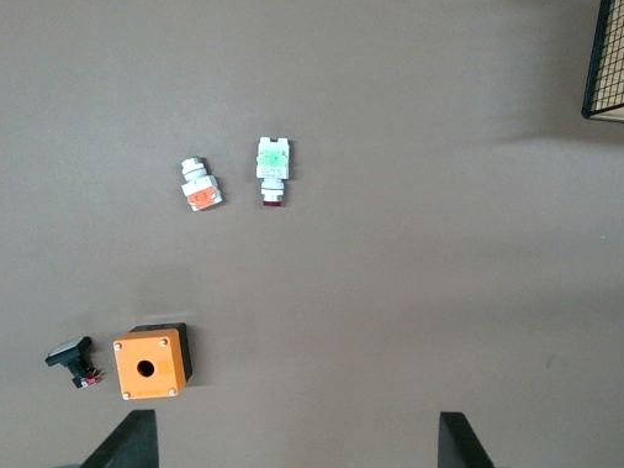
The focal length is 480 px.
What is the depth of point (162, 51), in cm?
58.8
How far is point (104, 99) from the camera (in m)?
0.597
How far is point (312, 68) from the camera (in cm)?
58.9
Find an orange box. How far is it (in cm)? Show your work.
Location: (153, 355)
Edges: (116, 366), (189, 356)
Apparent size = √((189 - 116)² + (366 - 356)²) = 74 px
Actual size ≈ 8.9 cm
Distance from the camera = focal length · actual size / apparent size = 480 · 8.9 / 74 = 57.7 cm
